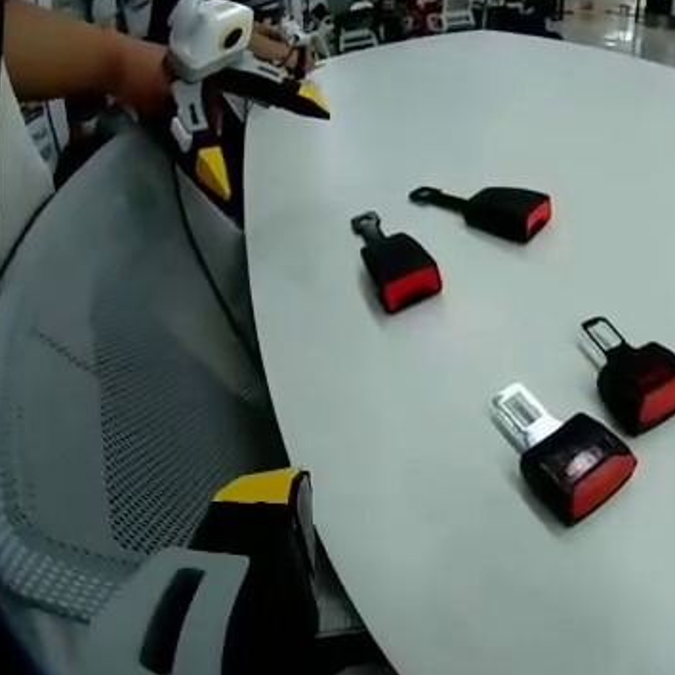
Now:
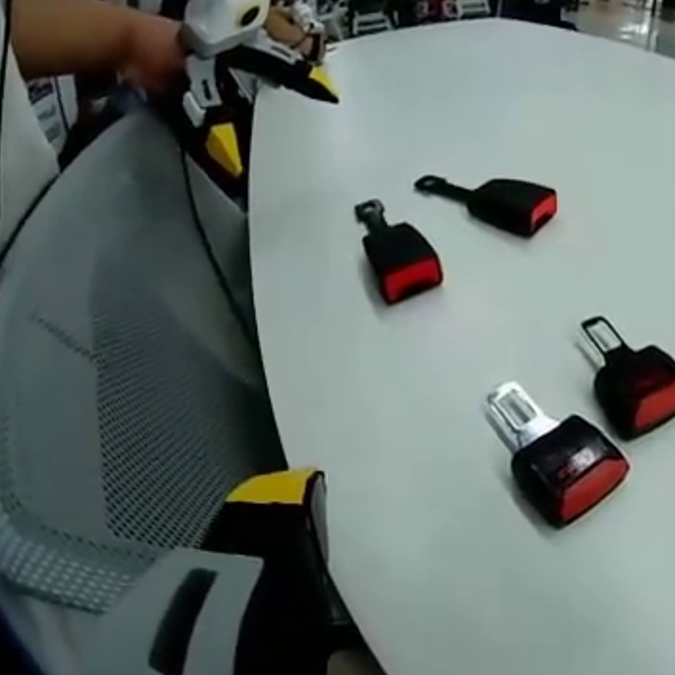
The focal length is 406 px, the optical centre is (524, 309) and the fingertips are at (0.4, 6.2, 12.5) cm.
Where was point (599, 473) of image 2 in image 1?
[608, 470]
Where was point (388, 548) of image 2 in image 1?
[396, 554]
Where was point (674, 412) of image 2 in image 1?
out of view
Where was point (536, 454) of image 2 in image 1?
[544, 454]
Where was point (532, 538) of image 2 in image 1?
[543, 537]
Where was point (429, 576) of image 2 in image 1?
[441, 580]
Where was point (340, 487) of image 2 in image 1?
[338, 493]
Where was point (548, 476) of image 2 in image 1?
[558, 474]
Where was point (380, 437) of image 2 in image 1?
[385, 445]
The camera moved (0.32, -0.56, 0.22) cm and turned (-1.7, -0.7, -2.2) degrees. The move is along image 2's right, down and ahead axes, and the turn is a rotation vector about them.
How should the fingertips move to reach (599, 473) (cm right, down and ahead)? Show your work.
Match in image 1: (608, 470)
Lens distortion: small
With the camera's turn undone = (608, 470) rotated by (1.7, 0.7, 2.2) degrees = (606, 460)
Shift in y = 460 - 473 = -13 px
Pixels from centre = 460 - 309 = 151 px
Depth = (focal length * move down - pixels from centre * move ahead) / shift = (406 * (-0.56) - 151 * 0.22) / (-13) = (-227.36 - 33.22) / (-13) = -260.58 / (-13) = 20.0 cm
Right of the camera ~ 4.0 cm
Down from the camera ~ 8.7 cm
Offset = (right, down, depth) - fingertips = (4.0, 8.7, 20.0) - (0.4, 6.2, 12.5) = (3.6, 2.5, 7.5) cm
Between the fingers? no
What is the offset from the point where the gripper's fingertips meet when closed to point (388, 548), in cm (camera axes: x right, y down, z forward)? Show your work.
Match in image 1: (396, 554)
Lens distortion: large, but it has little effect on this depth
With the camera's turn undone = (396, 554) rotated by (1.7, 0.7, 2.2) degrees = (395, 532)
Shift in y = 532 - 548 = -16 px
Pixels from centre = 532 - 309 = 223 px
Depth = (focal length * move down - pixels from centre * move ahead) / shift = (406 * (-0.56) - 223 * 0.22) / (-16) = (-227.36 - 49.06) / (-16) = -276.42 / (-16) = 17.3 cm
Right of the camera ~ -6.9 cm
Down from the camera ~ 12.2 cm
Offset = (right, down, depth) - fingertips = (-6.9, 12.2, 17.3) - (0.4, 6.2, 12.5) = (-7.3, 6.0, 4.8) cm
Between the fingers? no
